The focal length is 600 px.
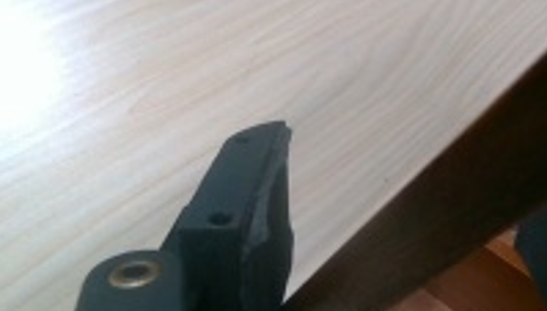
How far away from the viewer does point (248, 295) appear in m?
0.08

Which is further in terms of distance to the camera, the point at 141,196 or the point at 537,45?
the point at 537,45

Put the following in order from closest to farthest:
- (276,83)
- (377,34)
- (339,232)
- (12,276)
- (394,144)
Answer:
(12,276)
(339,232)
(394,144)
(276,83)
(377,34)

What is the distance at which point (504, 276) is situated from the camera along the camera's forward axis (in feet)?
0.77

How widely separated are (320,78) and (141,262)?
0.31m

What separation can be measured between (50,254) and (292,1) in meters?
0.25

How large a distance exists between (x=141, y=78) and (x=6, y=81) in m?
0.07

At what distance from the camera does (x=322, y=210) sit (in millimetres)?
301

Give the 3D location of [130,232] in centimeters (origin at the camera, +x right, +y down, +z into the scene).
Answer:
(-6.4, 3.5, 28.5)

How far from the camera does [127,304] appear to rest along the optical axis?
0.07m

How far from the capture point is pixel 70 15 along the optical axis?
15.76 inches

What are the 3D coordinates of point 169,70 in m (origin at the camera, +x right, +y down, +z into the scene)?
(-0.062, -0.052, 0.369)

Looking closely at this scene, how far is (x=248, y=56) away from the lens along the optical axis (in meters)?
0.39

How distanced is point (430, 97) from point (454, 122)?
0.083ft

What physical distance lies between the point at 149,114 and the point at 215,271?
273mm

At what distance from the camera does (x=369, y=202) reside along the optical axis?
30.7 centimetres

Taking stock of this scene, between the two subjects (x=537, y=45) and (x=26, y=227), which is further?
(x=537, y=45)

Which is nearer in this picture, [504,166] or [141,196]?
[504,166]

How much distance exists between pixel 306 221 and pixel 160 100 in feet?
0.38

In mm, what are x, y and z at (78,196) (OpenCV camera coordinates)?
(-91, 19, 297)

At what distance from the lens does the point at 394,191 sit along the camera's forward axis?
31.5cm

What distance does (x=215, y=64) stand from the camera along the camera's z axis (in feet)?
1.24

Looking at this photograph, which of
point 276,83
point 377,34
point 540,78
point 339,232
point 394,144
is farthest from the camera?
point 377,34
